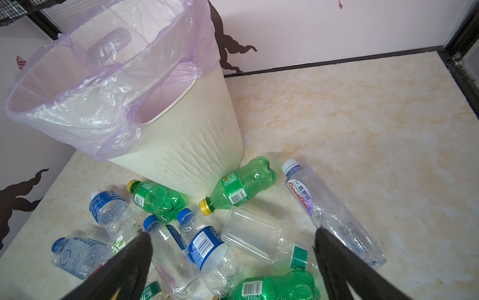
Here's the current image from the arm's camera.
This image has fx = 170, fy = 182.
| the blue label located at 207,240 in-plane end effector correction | Left: 4.1 cm, down: 18.2 cm |
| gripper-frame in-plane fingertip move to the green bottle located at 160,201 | Left: 14.8 cm, down: 17.4 cm |
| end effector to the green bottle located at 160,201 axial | 20.1 cm |
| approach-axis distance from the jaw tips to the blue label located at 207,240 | 12.5 cm |
